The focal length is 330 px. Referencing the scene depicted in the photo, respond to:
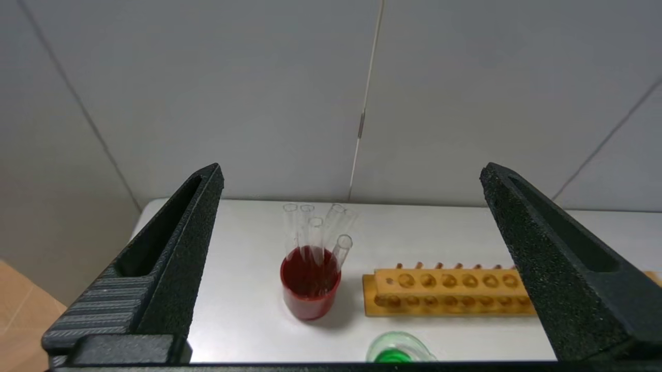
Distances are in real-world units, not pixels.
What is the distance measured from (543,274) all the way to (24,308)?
1.776 metres

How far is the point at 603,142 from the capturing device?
550 mm

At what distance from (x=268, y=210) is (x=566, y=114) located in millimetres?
521

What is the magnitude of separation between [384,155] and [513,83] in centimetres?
21.9

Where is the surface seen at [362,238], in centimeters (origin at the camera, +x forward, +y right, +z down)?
(60.0, 6.3, 9.9)

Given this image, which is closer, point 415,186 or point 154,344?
point 154,344

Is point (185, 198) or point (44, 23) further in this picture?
point (44, 23)

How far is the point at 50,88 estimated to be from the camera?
461 millimetres

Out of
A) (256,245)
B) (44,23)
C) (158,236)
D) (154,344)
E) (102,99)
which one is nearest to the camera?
(154,344)

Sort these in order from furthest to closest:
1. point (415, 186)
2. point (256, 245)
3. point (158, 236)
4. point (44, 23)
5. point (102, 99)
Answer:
point (415, 186) > point (256, 245) > point (102, 99) > point (44, 23) > point (158, 236)

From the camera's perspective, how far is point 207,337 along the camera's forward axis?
47.2cm

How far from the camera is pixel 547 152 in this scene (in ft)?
1.857

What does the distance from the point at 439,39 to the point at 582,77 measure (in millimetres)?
221

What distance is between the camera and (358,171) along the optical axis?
60.3 cm

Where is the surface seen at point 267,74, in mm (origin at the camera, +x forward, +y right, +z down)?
(461, -84, -151)

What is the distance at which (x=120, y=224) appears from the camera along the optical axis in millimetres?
701

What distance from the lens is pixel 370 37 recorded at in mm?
427

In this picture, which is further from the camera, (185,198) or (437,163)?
(437,163)

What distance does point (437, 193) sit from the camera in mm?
645

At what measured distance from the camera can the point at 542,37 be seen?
1.401ft

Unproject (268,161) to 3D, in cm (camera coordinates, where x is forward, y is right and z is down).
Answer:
(58.2, -10.3, -3.7)

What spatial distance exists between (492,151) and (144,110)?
22.17 inches

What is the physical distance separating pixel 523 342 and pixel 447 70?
412 mm
